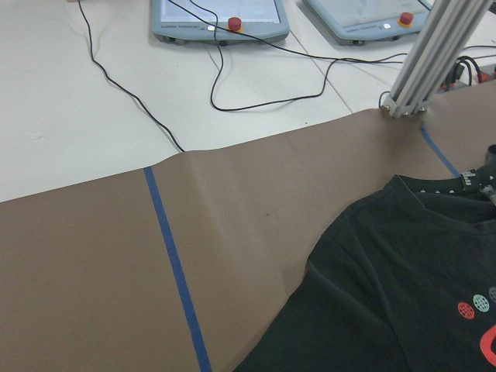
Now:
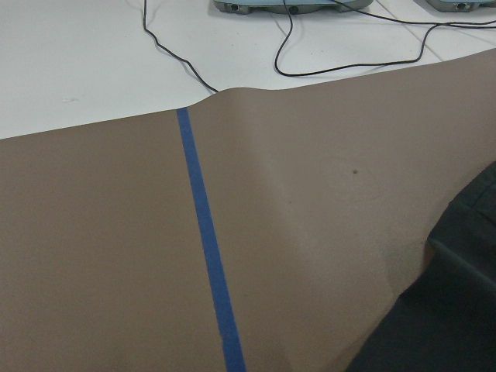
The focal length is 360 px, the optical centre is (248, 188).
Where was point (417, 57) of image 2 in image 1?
[320, 92]
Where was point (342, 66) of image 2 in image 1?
[263, 103]
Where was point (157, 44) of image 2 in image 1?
[107, 77]
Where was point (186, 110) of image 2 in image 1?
[151, 169]
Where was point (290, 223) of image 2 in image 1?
[228, 255]
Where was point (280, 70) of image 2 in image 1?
[215, 105]
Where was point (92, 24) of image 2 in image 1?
[41, 53]
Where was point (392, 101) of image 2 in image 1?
[292, 158]
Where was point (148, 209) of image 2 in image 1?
[135, 252]
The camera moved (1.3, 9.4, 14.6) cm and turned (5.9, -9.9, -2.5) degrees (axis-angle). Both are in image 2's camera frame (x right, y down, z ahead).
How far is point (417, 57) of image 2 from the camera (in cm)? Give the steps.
In image 1: (320, 92)
Lens distortion: small
Corrected for the turn = (320, 92) rotated by (-5.9, 9.9, 2.5) degrees = (389, 132)
Shift in y = 132 − 57 = 75 px
Pixels from centre = 132 − 188 = -56 px
Depth = (focal length × move down − pixels from centre × move ahead) / shift = (360 × 9.4 − (-56) × 14.6) / 75 = (3384 − (-817.6)) / 75 = 4201.6 / 75 = 56.0 cm
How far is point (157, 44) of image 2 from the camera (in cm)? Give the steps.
In image 1: (107, 77)
Lens distortion: small
Corrected for the turn = (107, 77) rotated by (-5.9, 9.9, 2.5) degrees = (181, 117)
Shift in y = 117 − 44 = 73 px
Pixels from centre = 117 − 188 = -71 px
Depth = (focal length × move down − pixels from centre × move ahead) / shift = (360 × 9.4 − (-71) × 14.6) / 73 = (3384 − (-1036.6)) / 73 = 4420.6 / 73 = 60.6 cm
